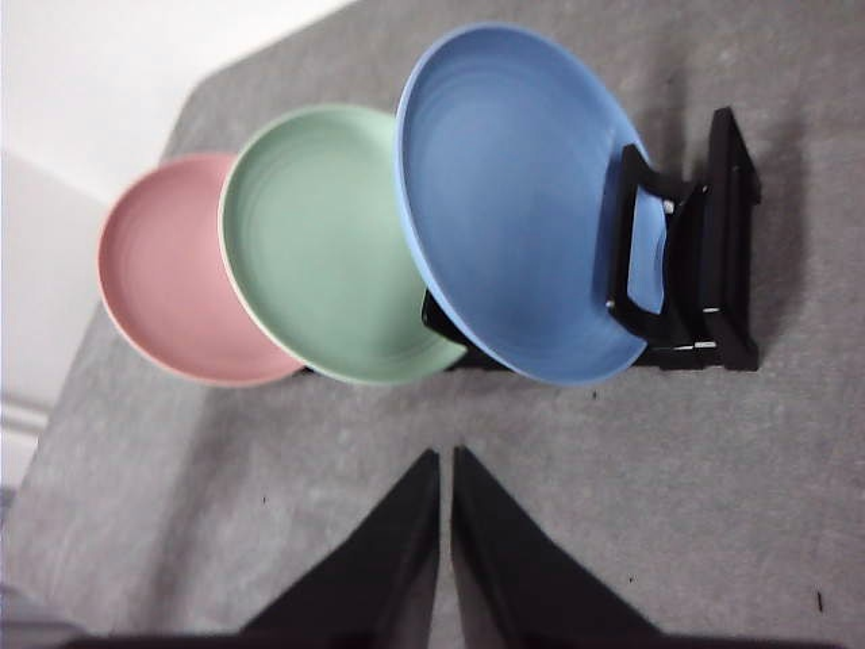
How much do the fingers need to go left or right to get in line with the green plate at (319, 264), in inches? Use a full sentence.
Compared with the fingertips, the green plate at (319, 264) sits off to the side by 3.3 inches left.
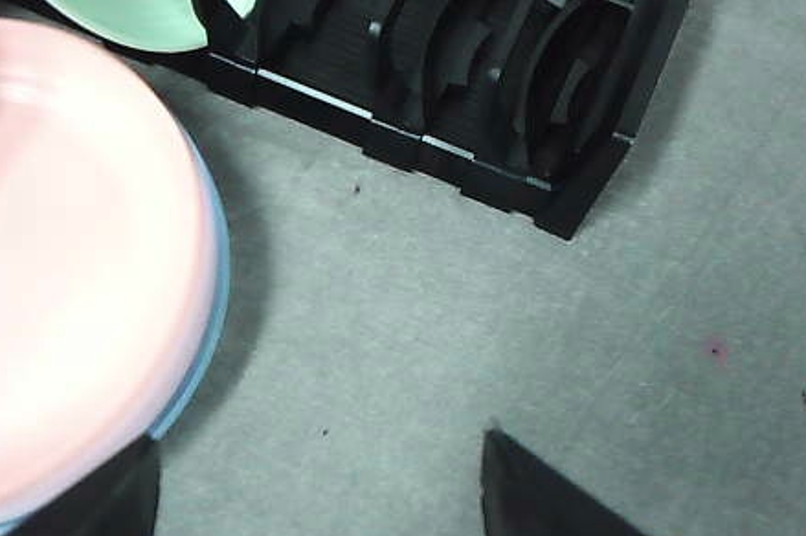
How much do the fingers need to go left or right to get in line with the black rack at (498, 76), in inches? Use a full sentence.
Compared with the fingertips, the black rack at (498, 76) sits off to the side by 2.5 inches right.
